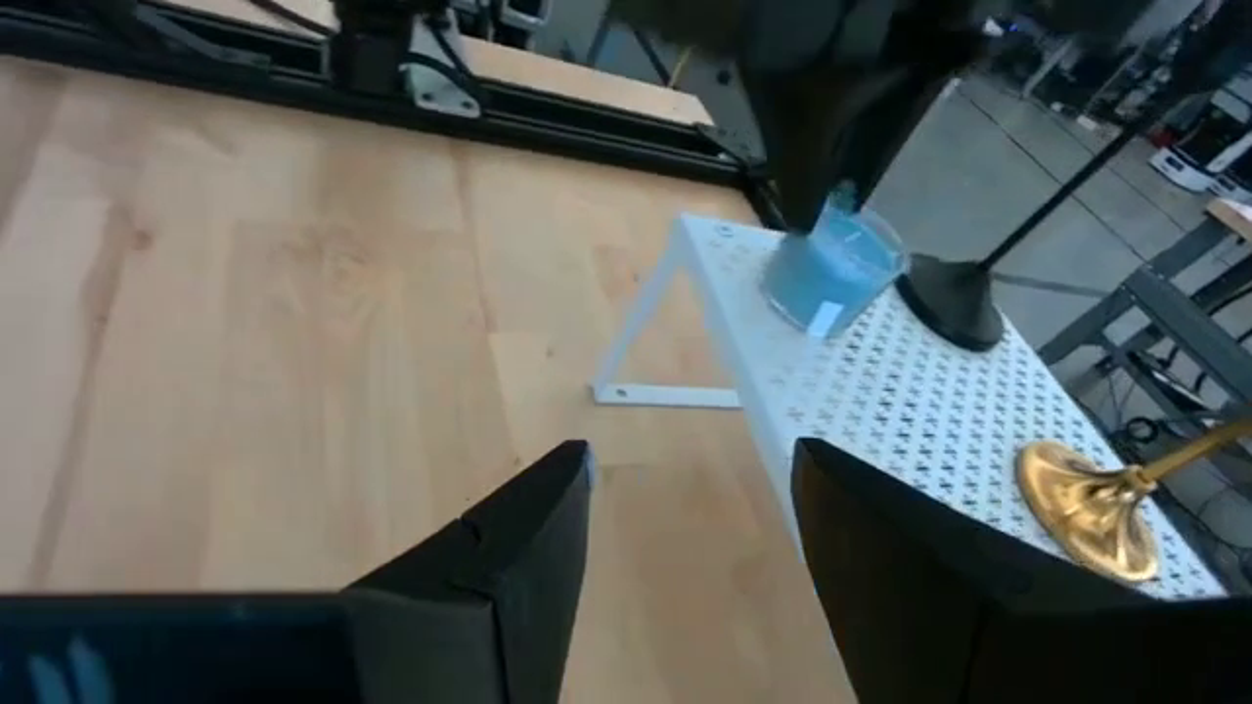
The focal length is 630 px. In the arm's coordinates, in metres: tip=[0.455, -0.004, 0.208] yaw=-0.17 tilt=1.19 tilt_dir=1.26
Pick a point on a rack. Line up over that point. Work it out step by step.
Rack: pixel (900, 399)
Spot straight below the gripper: below the image
Gap right in the image: about 0.142 m
Gap up in the image: about 0.123 m
Image right, in the arm's axes = (cos(yaw), sin(yaw)) = (cos(-0.17), sin(-0.17)) = (0.986, -0.169)
Image up, in the arm's axes = (-sin(yaw), cos(yaw)) = (0.169, 0.986)
Move = gap right * image right + gap up * image up = 0.142 * (0.986, -0.169) + 0.123 * (0.169, 0.986) = (0.161, 0.097) m
New position = tip + move = (0.455, -0.004) + (0.161, 0.097) = (0.616, 0.093) m
Length of the move = sqrt(0.161^2 + 0.097^2) = 0.188 m
Already lined up (within 0.02 m)? 0.188 >= 0.02, so no
